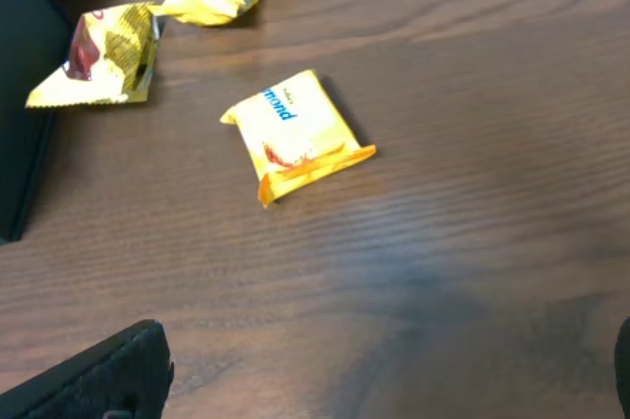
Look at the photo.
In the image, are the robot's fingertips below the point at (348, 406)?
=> No.
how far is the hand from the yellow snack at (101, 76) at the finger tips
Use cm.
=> I'd put it at 24.9 centimetres.
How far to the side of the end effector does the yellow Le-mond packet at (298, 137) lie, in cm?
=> 4.4 centimetres to the left, approximately.
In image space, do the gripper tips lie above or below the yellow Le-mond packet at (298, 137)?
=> The gripper tips appear below the yellow Le-mond packet at (298, 137) in the 2D image.
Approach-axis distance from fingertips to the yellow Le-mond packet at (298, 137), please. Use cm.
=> 14.6 centimetres.
